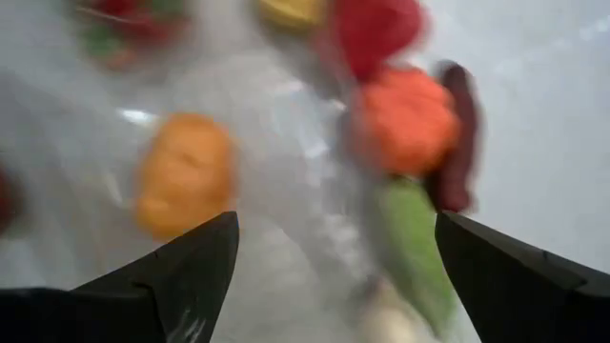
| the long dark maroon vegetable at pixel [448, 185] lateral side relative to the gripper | right |
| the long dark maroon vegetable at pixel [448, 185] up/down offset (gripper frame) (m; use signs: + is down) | 0.04 |
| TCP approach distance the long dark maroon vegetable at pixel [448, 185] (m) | 0.13 |
